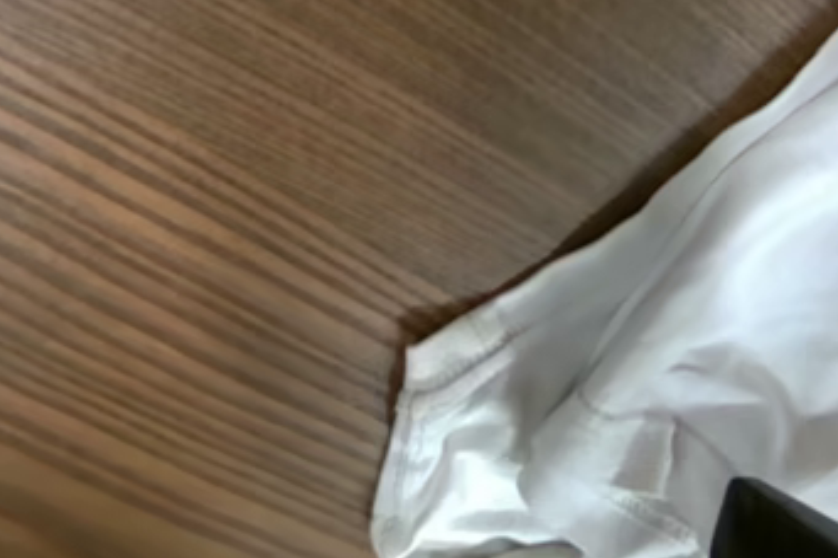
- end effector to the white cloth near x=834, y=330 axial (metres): 0.109
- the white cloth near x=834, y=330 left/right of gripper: right
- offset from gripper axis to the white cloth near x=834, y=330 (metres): right 0.134, down 0.044
